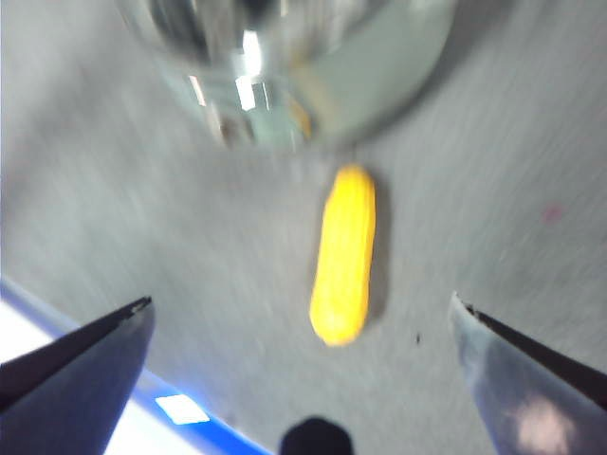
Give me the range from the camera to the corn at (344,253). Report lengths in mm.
310 mm.
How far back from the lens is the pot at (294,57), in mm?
250 mm.
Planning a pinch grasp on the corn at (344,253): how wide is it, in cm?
4.1 cm.
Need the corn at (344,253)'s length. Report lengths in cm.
14.2 cm.
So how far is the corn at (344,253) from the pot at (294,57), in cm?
13.7 cm.
